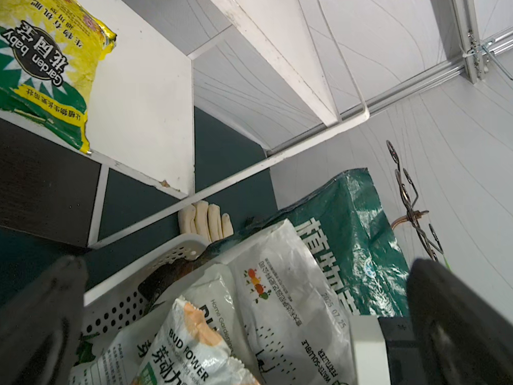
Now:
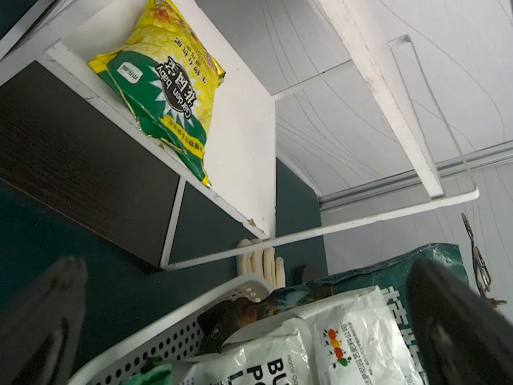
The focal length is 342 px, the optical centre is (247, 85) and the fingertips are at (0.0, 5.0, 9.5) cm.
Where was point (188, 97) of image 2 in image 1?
[55, 63]
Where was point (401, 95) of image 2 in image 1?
[290, 31]
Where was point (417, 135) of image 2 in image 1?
[301, 67]
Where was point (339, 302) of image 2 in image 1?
[255, 242]
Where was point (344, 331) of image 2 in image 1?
[262, 268]
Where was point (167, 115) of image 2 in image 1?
[24, 84]
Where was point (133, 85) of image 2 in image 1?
out of view
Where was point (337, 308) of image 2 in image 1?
[254, 247]
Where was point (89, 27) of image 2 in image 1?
out of view
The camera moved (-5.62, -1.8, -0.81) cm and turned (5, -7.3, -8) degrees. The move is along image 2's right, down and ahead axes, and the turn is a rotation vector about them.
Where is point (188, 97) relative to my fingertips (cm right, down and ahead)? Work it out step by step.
Same point in image 1: (55, 63)
Lens distortion: small
Corrected for the turn = (55, 63) rotated by (-5, 7.3, 8) degrees = (112, 71)
Parallax in x = 112 - 188 = -76 px
Pixels from centre = 112 - 247 = -135 px
Depth = (focal length * move right - pixels from centre * move ahead) / parallax = (342 * (-5.62) - (-135) * (-0.81)) / (-76) = (-1922.04 - 109.35) / (-76) = -2031.39 / (-76) = 26.7 cm
Right of the camera = (x - centre x) * depth / focal length = (188 - 247) * 26.7 / 342 = -4.6 cm
Down from the camera = (y - centre y) * depth / focal length = (97 - 85) * 26.7 / 342 = 0.9 cm
Offset = (right, down, depth) - fingertips = (-4.6, 0.9, 26.7) - (0.0, 5.0, 9.5) = (-4.6, -4.1, 17.2) cm
Between the fingers? no
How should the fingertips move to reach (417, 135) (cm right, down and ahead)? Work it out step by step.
Same point in image 1: (301, 67)
Lens distortion: small
Corrected for the turn = (301, 67) rotated by (-5, 7.3, 8) degrees = (347, 108)
Parallax in x = 347 - 417 = -70 px
Pixels from centre = 347 - 247 = 100 px
Depth = (focal length * move right - pixels from centre * move ahead) / parallax = (342 * (-5.62) - 100 * (-0.81)) / (-70) = (-1922.04 - (-81)) / (-70) = -1841.04 / (-70) = 26.3 cm
Right of the camera: about 13.1 cm
Down from the camera: about 3.6 cm
Offset = (right, down, depth) - fingertips = (13.1, 3.6, 26.3) - (0.0, 5.0, 9.5) = (13.1, -1.4, 16.8) cm
Between the fingers? no
